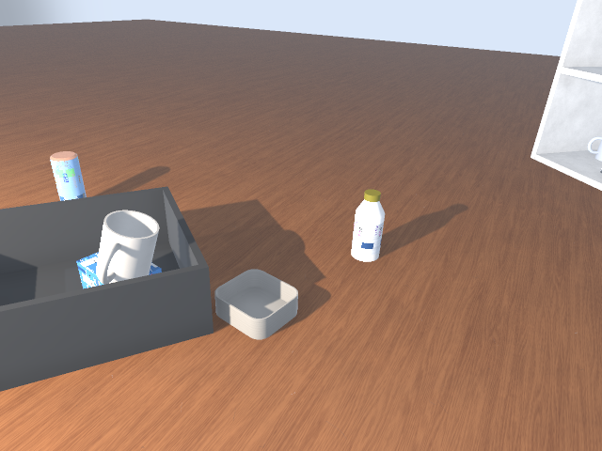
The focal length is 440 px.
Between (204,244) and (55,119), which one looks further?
(55,119)

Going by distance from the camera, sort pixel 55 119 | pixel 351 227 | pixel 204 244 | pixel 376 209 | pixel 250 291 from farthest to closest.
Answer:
pixel 55 119 → pixel 351 227 → pixel 204 244 → pixel 376 209 → pixel 250 291

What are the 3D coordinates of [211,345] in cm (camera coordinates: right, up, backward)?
(-13.2, -17.6, -64.6)

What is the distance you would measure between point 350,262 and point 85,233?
0.497 meters

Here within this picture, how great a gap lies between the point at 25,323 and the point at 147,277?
14.8 centimetres

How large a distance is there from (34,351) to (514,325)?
698mm

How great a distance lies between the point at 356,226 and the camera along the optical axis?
0.843m

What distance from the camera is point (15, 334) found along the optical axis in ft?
1.753

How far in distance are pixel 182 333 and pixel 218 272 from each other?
18.1 cm

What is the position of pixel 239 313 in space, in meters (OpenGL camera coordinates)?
(-0.092, -0.131, -0.659)

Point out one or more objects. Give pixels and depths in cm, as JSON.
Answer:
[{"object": "can", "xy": [68, 175], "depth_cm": 93.5}, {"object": "bottle", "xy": [368, 227], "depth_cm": 82.5}, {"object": "tray", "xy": [256, 303], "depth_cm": 73.1}, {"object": "mug", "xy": [124, 248], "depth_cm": 60.0}]

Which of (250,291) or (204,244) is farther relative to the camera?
(204,244)

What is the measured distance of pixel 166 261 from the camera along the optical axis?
829mm

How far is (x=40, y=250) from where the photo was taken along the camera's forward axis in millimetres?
787

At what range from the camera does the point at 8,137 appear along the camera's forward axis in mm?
1437

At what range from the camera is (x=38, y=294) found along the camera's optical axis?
28.69 inches

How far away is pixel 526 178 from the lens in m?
1.291

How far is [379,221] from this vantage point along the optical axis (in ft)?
2.698
